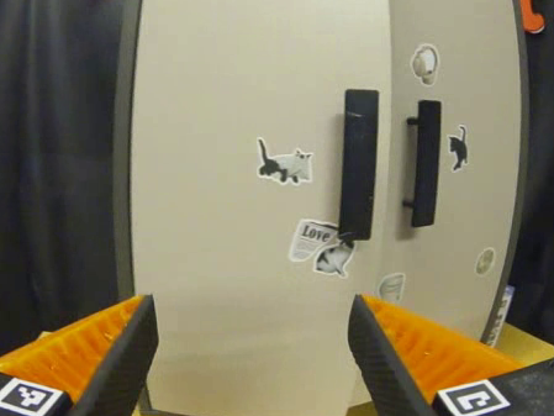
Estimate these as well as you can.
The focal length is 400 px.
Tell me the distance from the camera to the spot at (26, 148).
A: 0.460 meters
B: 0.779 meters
B: 0.779 meters
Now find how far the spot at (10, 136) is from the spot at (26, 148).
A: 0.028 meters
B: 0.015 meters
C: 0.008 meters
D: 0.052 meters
D: 0.052 meters
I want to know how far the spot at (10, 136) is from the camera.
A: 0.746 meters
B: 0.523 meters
A: 0.746 meters
